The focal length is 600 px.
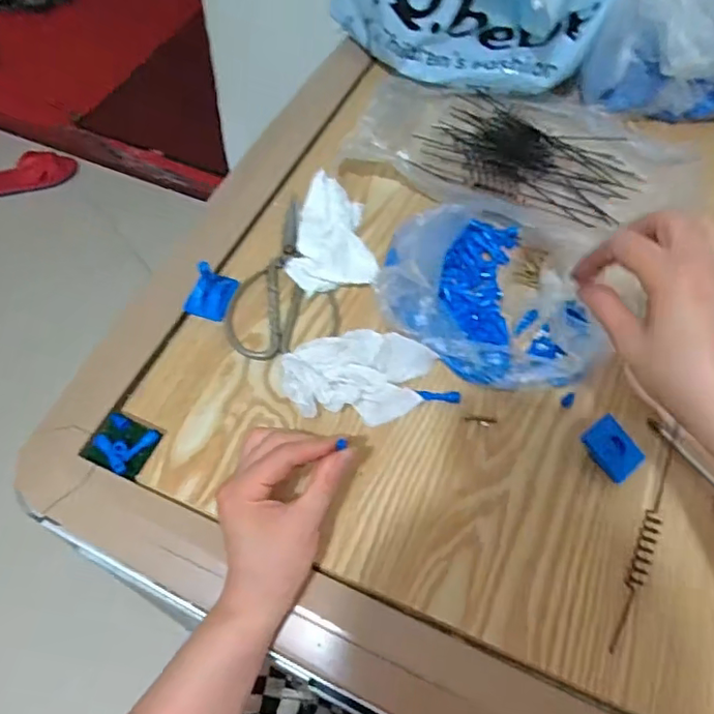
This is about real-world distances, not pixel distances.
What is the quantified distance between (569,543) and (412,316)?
0.208m

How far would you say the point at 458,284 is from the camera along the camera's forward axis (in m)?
0.545

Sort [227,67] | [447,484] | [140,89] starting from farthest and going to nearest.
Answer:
[140,89] > [227,67] > [447,484]

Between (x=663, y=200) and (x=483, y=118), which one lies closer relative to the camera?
(x=663, y=200)

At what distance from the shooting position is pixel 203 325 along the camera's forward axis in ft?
1.660

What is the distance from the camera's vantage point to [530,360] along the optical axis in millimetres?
498

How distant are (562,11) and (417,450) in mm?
493

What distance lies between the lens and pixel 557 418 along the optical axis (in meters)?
0.484

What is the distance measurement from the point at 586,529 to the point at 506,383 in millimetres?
123

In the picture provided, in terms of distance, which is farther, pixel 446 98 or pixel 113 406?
pixel 446 98

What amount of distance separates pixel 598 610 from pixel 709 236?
254 mm

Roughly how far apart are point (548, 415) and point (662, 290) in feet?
0.644

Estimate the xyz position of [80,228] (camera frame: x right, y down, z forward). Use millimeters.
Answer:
(-849, -395, 1836)

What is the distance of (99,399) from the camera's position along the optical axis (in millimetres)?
462

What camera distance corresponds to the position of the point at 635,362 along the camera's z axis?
0.316 metres

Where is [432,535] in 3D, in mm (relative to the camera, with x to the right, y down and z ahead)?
(53, 127, 426)

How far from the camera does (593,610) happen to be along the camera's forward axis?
40.7cm

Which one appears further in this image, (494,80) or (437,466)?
(494,80)

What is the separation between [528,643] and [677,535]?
0.139 m

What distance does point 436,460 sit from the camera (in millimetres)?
457

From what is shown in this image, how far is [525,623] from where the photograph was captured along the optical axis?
40.2 centimetres

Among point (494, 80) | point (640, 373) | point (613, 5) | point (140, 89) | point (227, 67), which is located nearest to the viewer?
point (640, 373)

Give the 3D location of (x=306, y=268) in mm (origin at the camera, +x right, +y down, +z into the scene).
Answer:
(-43, -76, 515)
